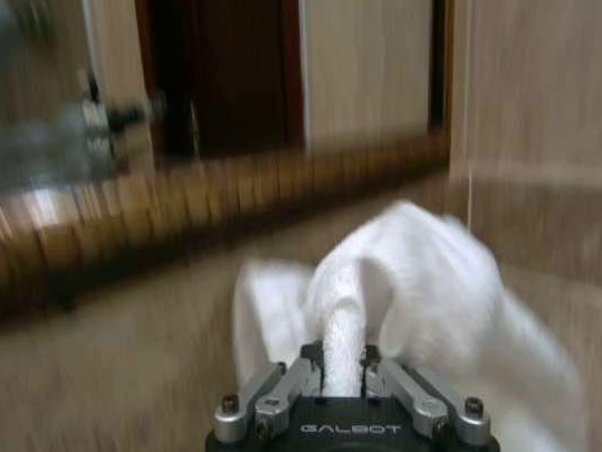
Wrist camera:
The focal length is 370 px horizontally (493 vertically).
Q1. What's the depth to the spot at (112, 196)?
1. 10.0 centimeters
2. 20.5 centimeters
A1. 2. 20.5 centimeters

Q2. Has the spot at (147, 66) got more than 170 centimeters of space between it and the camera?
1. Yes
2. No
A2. 2. No

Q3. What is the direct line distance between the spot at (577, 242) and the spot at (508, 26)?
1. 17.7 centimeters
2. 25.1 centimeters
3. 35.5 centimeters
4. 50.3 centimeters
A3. 2. 25.1 centimeters

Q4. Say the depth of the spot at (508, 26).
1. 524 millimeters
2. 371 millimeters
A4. 1. 524 millimeters

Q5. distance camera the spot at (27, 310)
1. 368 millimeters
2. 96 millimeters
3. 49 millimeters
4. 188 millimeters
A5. 4. 188 millimeters

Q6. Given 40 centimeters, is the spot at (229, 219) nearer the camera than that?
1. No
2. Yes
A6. 2. Yes

